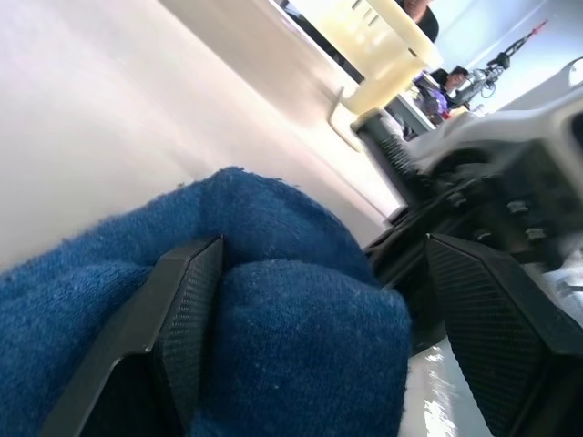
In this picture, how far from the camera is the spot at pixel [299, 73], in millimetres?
341 millimetres

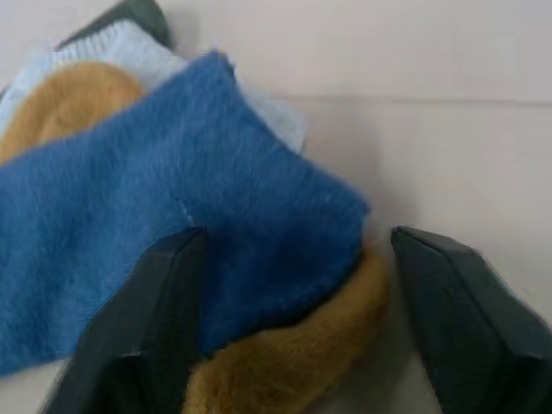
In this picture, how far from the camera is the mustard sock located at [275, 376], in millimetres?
81 millimetres

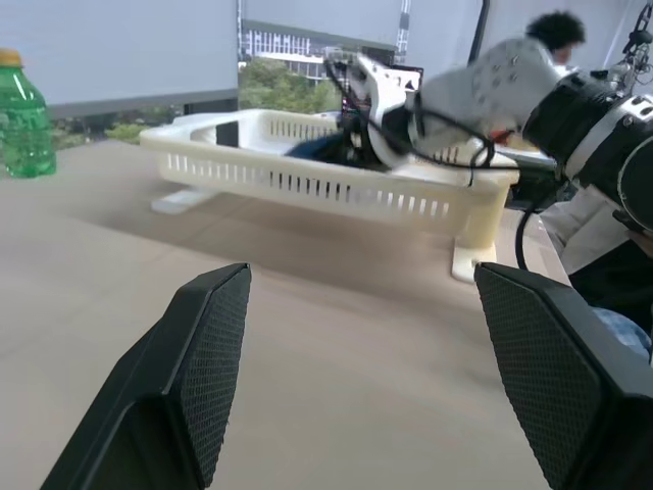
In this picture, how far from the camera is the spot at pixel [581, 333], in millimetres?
65 millimetres

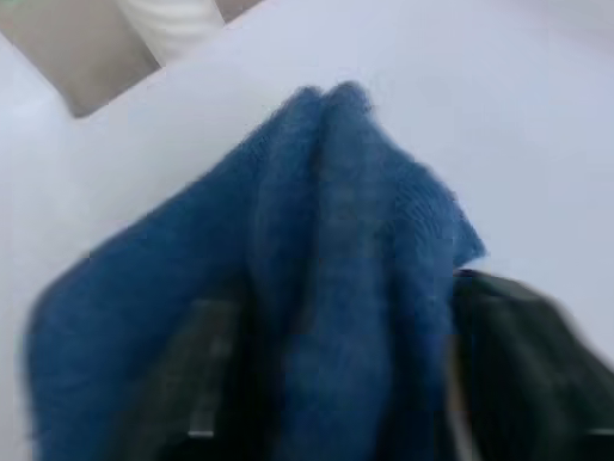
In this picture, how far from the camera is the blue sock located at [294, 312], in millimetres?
74 millimetres

